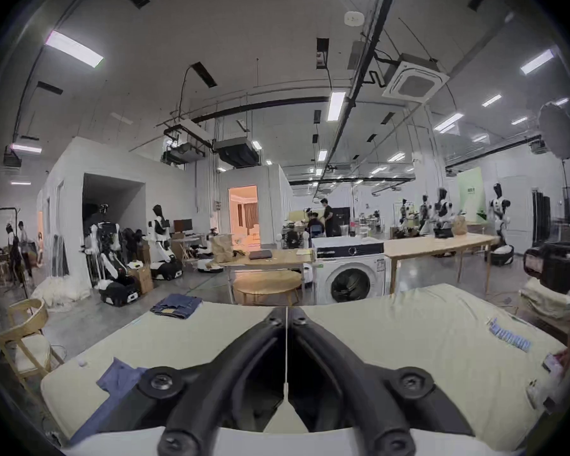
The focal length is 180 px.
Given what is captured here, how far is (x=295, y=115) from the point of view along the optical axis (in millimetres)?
6204

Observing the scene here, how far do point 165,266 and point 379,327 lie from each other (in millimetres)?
3647

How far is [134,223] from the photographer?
386.3 cm

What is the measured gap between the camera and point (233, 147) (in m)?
4.85

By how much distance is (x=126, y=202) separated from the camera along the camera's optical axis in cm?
383.7

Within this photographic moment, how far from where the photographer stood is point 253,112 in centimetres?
584.4

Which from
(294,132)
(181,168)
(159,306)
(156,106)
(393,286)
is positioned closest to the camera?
(159,306)

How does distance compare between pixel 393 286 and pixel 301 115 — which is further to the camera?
pixel 301 115

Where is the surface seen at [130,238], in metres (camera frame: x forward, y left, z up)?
(3.307, 3.723, -0.253)

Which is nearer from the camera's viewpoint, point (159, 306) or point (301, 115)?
point (159, 306)

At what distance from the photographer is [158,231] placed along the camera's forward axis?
3081 millimetres

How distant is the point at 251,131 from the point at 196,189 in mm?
3603

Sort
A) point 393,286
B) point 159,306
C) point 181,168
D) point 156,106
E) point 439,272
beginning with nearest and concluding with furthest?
point 159,306
point 393,286
point 439,272
point 156,106
point 181,168

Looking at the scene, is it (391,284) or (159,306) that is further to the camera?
(391,284)

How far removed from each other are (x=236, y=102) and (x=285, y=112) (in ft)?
6.71

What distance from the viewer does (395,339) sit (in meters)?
0.56

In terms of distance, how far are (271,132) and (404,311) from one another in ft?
27.25

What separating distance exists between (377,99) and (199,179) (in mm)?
7002

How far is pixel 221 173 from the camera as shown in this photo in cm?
630.9

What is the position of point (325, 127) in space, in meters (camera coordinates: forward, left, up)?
(7.173, -1.831, 4.488)

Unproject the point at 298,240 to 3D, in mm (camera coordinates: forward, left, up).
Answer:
(2797, -210, -188)

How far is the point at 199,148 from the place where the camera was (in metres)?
5.37

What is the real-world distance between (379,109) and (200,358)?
816.3 cm
